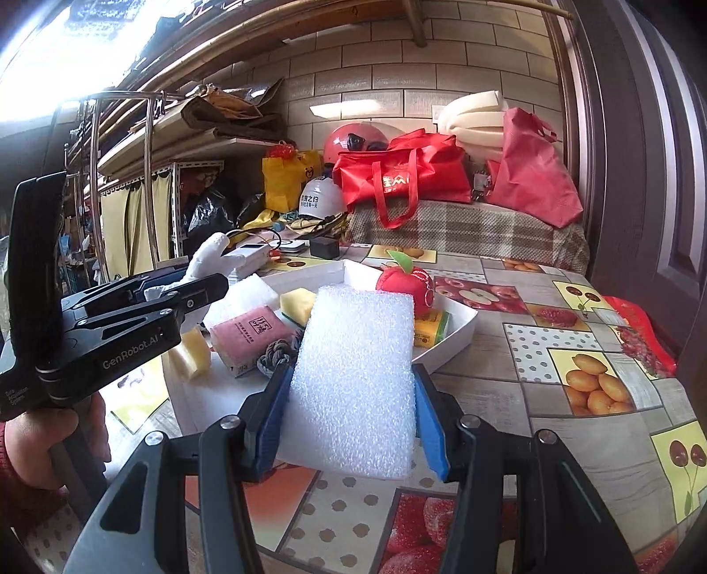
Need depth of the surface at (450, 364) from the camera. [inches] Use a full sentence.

Measured from the camera, the surface at (450, 364) is 10.5 inches away.

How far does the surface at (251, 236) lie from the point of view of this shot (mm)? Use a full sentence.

From the viewpoint of this photo, the surface at (251, 236) is 1040 millimeters away.

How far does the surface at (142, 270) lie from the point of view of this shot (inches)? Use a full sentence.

From where the picture was taken, the surface at (142, 270) is about 45.5 inches away.

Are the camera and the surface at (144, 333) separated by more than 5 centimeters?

yes

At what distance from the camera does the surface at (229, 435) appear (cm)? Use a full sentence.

Seen from the camera, the surface at (229, 435) lies at a depth of 6.7 centimeters.

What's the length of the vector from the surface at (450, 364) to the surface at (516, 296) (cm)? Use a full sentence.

The actual distance between the surface at (450, 364) and the surface at (516, 296) is close to 24.7 centimeters.

